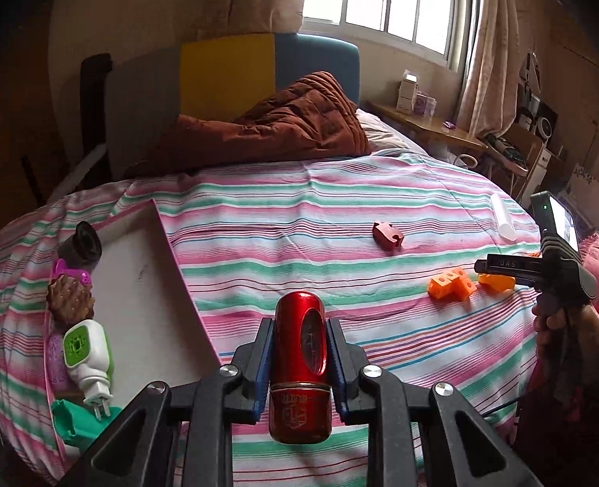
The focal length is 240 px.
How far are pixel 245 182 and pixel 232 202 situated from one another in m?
0.067

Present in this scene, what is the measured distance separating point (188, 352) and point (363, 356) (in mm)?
163

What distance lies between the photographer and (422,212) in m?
0.387

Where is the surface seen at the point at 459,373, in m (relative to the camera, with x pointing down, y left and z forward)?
(0.126, -0.161, 0.176)

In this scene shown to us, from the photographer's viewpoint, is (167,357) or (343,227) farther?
(343,227)

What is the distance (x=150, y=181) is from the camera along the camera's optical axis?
0.402m

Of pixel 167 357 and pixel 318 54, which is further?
pixel 318 54

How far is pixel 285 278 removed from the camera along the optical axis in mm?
257

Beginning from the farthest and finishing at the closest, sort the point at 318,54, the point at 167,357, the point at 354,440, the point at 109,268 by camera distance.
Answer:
the point at 318,54 → the point at 109,268 → the point at 167,357 → the point at 354,440

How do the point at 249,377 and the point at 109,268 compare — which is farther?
the point at 109,268

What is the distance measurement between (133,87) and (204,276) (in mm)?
983

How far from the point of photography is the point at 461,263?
11.83 inches

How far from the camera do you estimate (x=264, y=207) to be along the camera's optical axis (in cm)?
35.4

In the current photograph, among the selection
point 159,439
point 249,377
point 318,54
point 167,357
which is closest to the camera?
point 159,439

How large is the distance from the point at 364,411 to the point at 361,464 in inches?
5.13

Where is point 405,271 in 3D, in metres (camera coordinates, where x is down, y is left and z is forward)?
(0.033, -0.132, 0.281)

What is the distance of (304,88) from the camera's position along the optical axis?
587 millimetres

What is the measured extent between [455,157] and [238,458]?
1283 mm

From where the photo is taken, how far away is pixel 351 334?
21.2cm

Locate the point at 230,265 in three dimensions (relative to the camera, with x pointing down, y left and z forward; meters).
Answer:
(0.024, 0.077, 0.261)

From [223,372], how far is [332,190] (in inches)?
14.51

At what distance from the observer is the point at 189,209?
339 millimetres

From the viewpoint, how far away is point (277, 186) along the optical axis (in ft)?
1.309
